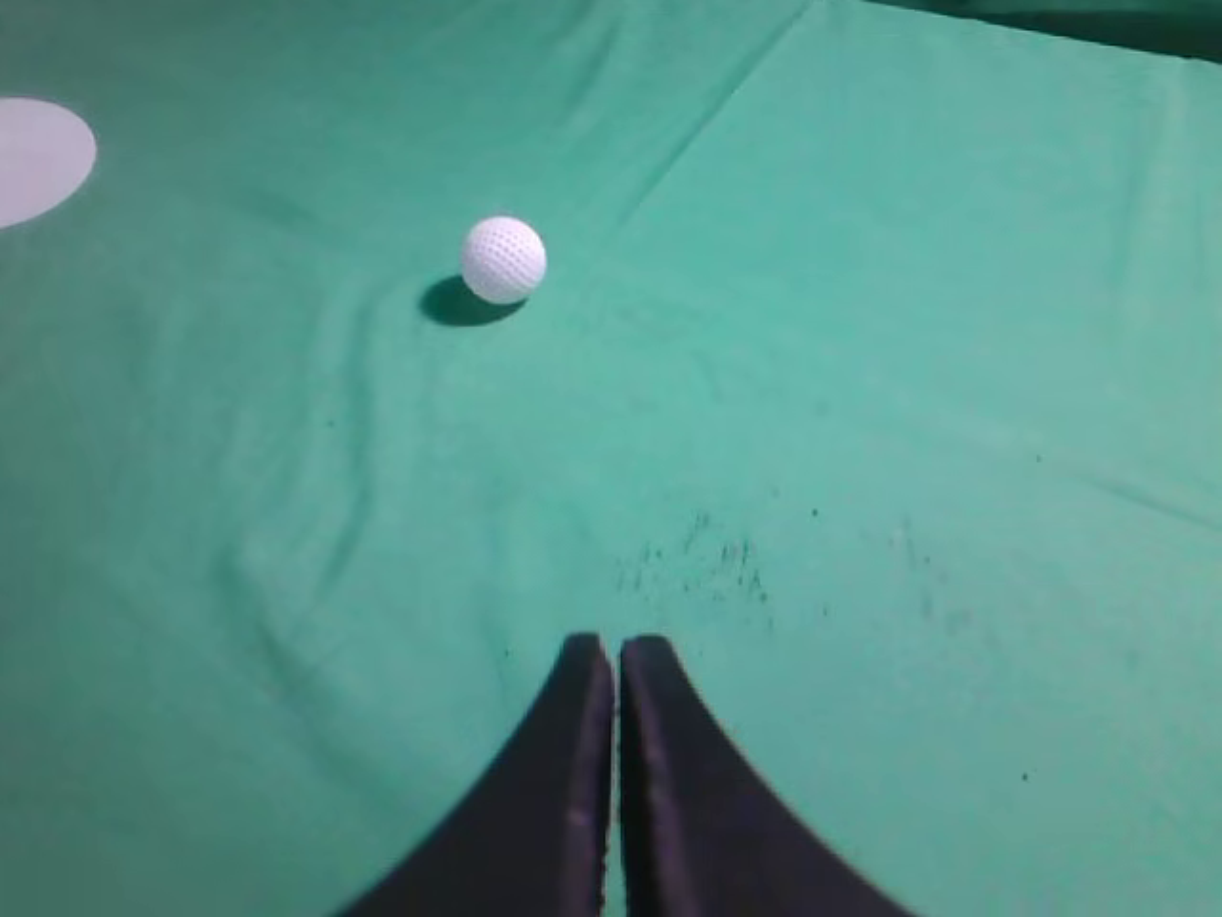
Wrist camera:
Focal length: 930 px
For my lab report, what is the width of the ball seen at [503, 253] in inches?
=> It measures about 1.5 inches.
